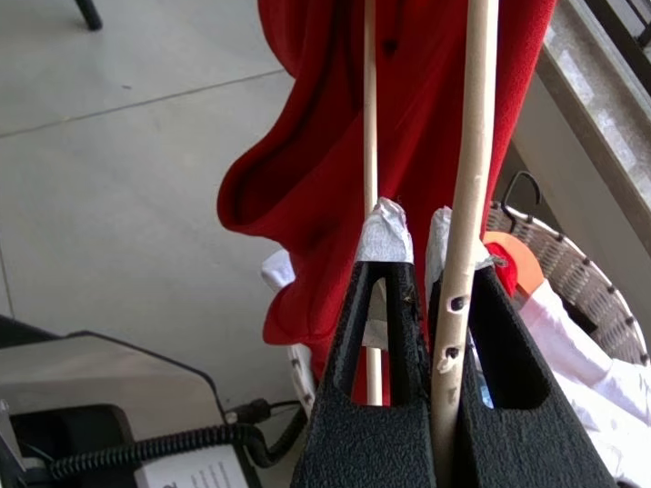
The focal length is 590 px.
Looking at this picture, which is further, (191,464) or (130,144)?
(130,144)

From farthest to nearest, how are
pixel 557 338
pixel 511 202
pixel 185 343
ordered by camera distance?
pixel 511 202 → pixel 185 343 → pixel 557 338

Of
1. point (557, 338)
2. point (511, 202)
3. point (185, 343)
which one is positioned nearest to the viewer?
point (557, 338)

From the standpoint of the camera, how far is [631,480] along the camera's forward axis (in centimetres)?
50.5

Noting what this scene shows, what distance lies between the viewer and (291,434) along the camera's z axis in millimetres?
821

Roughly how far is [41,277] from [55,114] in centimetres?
31.1

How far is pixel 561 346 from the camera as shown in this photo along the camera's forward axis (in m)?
0.593

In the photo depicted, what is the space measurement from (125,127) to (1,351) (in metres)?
0.524

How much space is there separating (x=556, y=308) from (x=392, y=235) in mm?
548

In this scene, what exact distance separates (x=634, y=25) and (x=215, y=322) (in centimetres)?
75.8

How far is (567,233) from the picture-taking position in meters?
0.941

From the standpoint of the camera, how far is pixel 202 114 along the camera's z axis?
1097 mm

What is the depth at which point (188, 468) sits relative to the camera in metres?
0.605

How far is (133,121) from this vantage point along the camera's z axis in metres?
1.083

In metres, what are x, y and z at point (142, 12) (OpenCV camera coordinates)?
(-0.358, -0.457, 1.189)

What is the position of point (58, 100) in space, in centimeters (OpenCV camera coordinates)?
(-47.6, -25.8, 109.1)

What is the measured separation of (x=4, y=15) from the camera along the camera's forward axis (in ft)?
3.806

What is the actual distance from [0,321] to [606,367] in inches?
26.14

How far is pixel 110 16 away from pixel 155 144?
0.314m

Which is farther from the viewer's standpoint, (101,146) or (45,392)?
(101,146)

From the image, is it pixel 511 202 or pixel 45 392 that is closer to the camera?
pixel 45 392

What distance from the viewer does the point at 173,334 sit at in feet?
3.032

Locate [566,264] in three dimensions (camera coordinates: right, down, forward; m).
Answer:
(0.278, 0.024, 0.655)
